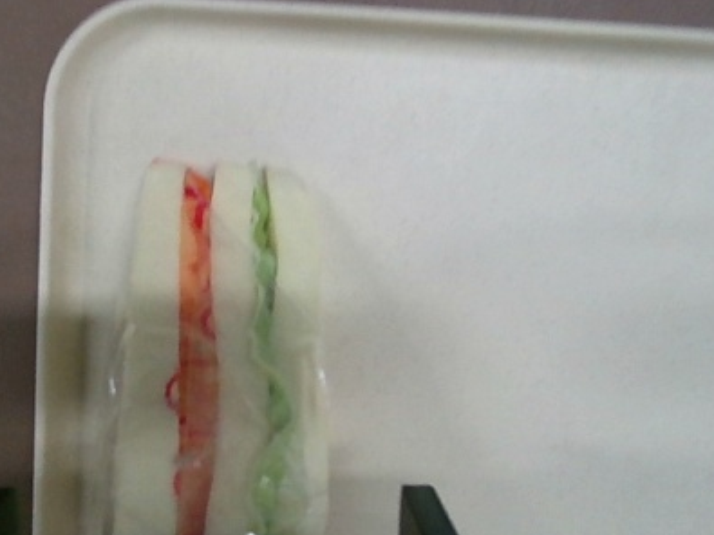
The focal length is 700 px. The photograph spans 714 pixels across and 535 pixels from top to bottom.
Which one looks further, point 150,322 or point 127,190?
point 127,190

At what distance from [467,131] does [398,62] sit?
0.030m

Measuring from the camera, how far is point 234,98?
0.214m

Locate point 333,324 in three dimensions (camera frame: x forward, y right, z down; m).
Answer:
(0.221, -0.008, 0.018)

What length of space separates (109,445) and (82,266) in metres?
0.065

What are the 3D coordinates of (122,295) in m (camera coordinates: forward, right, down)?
(0.216, -0.074, 0.009)

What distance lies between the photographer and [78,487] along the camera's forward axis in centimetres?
21.9

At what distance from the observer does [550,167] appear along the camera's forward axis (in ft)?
0.732

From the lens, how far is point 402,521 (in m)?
0.146

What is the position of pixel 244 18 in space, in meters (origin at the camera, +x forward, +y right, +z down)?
(0.213, -0.035, -0.076)

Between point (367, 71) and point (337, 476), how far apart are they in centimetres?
12.8

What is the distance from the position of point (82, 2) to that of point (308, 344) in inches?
5.03

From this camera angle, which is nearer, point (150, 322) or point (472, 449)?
point (150, 322)

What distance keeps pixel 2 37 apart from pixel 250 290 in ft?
0.378

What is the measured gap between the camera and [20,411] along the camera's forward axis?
22.1 centimetres

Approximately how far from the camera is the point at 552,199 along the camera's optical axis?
22.4 centimetres

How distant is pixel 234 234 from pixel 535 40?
0.111 metres

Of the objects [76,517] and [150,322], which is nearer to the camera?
[150,322]

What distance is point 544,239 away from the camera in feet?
0.737

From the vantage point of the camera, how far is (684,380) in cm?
23.2

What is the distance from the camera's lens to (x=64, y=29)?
0.694 ft
